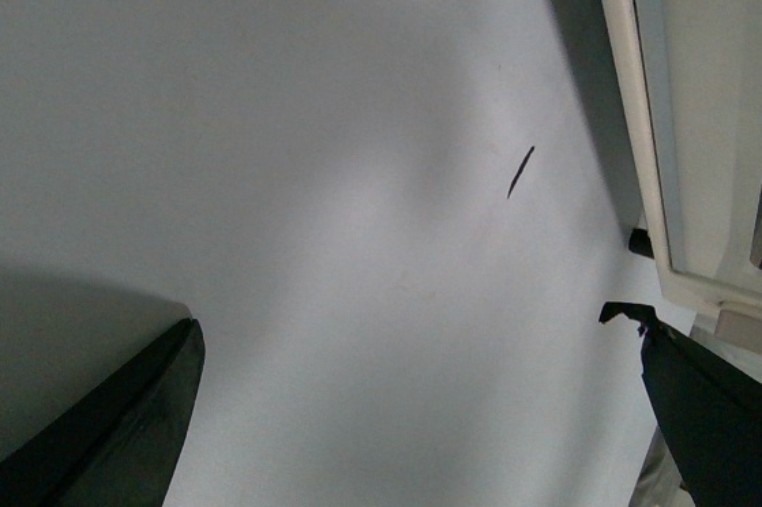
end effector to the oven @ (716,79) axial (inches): 2.9
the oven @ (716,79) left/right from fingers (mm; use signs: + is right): 92
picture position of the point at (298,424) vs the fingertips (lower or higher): lower
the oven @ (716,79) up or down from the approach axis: up
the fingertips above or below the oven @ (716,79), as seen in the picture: below
